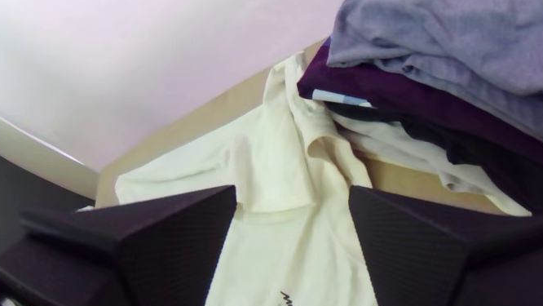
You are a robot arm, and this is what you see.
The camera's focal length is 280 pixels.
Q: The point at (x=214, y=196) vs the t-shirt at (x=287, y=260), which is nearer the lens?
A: The point at (x=214, y=196).
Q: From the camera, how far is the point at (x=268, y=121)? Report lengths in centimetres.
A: 44.0 cm.
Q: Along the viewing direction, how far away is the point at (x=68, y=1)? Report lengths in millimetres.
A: 426 mm.
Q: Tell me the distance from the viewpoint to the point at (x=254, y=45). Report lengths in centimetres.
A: 58.9 cm.
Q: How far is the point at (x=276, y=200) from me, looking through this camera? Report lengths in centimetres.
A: 37.0 cm.
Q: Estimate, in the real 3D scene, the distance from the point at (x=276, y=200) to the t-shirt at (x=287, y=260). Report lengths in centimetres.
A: 8.2 cm.
